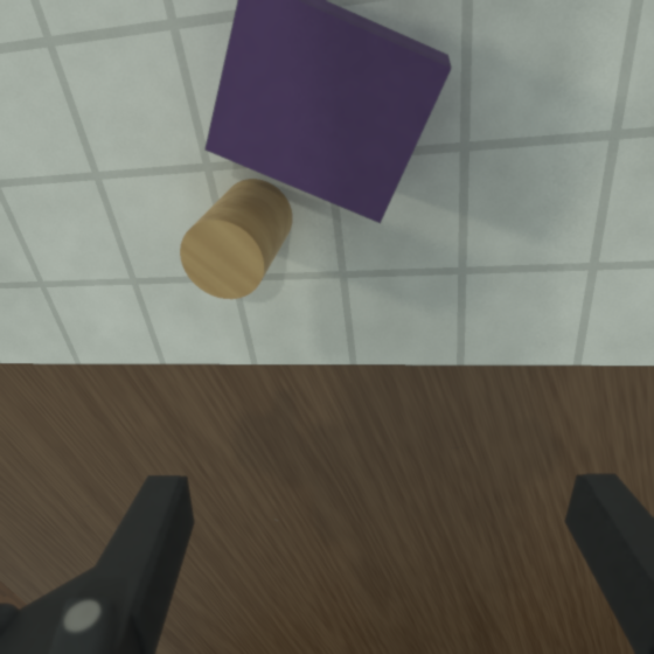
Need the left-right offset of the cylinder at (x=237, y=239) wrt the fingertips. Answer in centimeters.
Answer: It comes to 4.1 cm left.
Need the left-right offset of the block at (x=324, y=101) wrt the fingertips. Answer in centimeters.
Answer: It comes to 1.2 cm left.
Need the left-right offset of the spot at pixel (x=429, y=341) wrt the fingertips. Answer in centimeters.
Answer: It comes to 3.6 cm right.
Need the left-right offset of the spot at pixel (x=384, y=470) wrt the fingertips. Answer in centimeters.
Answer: It comes to 2.1 cm right.
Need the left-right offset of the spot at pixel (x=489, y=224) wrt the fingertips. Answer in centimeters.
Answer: It comes to 5.3 cm right.
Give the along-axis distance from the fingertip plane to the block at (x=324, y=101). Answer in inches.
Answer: Approximately 3.6 in.
